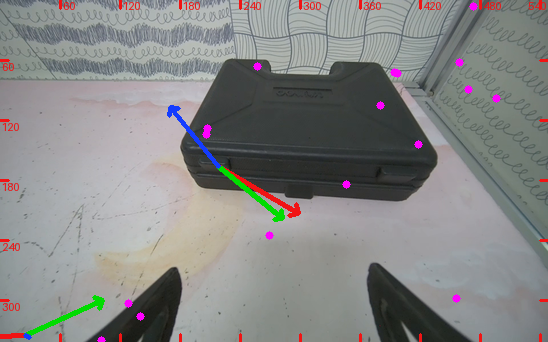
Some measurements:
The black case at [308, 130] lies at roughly 18.0 cm from the camera.
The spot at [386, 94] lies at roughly 21.7 cm from the camera.
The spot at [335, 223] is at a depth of 19.1 cm.
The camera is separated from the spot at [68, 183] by 22.5 cm.
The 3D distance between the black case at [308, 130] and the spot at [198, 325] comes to 17.1 cm.
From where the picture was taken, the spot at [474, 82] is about 32.1 cm away.
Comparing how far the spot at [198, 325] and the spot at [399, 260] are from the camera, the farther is the spot at [399, 260].
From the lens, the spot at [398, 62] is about 37.9 cm away.
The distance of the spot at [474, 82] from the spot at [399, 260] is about 34.5 cm.
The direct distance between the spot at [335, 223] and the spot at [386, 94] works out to 14.7 cm.
